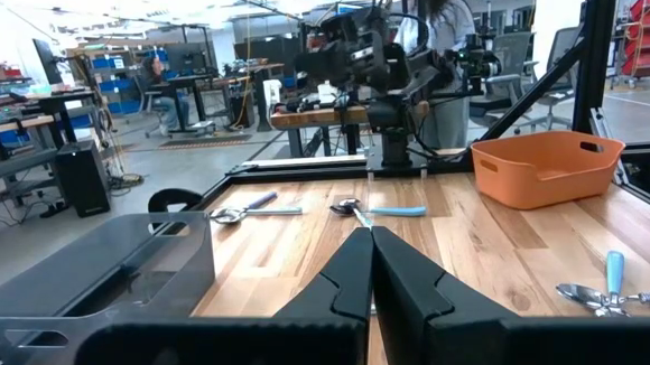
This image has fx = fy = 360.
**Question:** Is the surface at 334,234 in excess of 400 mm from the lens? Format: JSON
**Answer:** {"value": true}

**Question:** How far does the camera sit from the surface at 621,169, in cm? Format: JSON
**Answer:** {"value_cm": 59.0}

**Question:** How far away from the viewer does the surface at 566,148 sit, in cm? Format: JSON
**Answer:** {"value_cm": 62.7}

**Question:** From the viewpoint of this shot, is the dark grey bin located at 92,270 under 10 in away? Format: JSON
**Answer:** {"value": false}

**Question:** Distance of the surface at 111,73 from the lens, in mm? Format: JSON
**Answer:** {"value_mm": 4921}

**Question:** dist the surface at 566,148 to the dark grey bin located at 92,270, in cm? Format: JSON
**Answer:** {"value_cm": 75.0}

